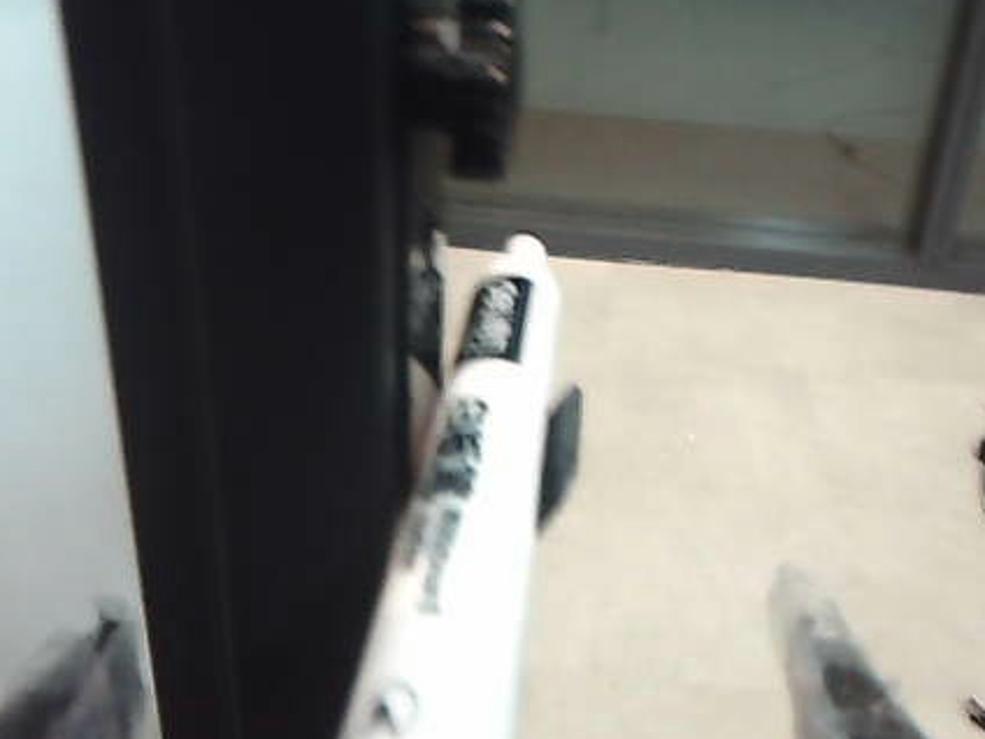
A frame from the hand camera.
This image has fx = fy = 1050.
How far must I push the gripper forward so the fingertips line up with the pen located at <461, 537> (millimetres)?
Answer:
approximately 13 mm
